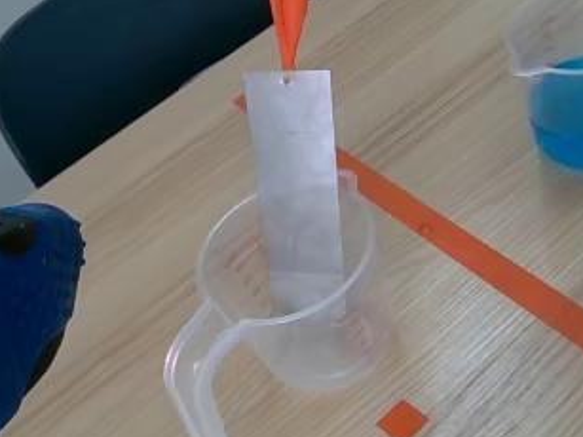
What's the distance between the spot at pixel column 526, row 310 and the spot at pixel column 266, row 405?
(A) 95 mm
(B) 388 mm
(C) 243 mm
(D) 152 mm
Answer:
(D)
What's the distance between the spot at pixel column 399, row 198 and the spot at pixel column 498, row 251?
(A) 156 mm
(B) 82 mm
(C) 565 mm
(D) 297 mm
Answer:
(B)
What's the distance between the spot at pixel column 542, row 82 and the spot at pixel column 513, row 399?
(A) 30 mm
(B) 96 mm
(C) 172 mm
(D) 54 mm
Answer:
(C)
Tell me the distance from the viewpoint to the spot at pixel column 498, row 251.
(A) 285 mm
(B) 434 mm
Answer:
(B)
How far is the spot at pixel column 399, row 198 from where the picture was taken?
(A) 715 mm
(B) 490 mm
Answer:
(B)
